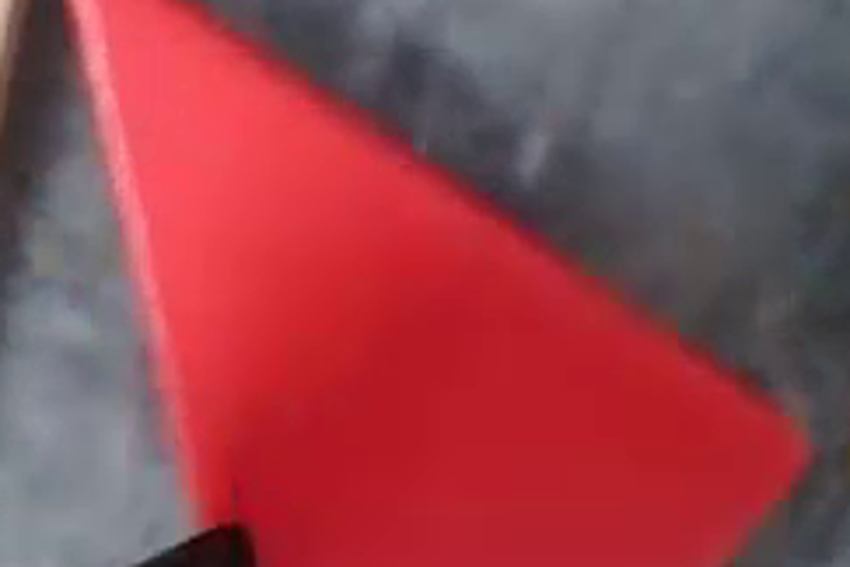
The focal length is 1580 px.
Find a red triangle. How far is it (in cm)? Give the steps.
Location: (487, 481)
Opposite edges: (194, 486), (708, 367)
Apparent span = √((708 − 194)² + (486 − 367)²) = 528 px
True span ≈ 4.2 cm
Depth = focal length × true span ÷ apparent span = 1580 × 4.2 ÷ 528 = 12.6 cm
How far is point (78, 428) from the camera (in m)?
0.136
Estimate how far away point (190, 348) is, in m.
0.124
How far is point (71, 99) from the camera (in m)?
0.126
